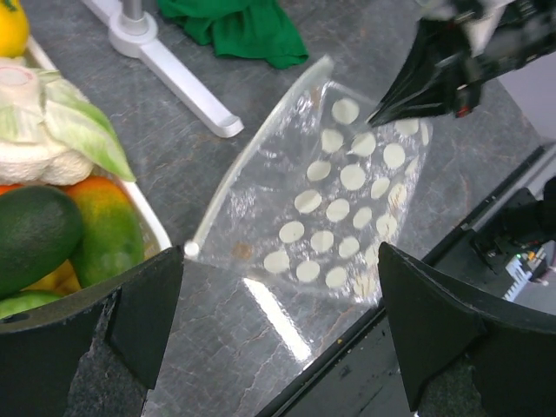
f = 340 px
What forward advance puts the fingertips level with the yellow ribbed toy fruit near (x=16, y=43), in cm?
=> 20.3 cm
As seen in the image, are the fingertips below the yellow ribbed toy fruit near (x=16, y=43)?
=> yes
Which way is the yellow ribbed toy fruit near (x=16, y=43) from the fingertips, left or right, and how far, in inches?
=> left 8.6 in
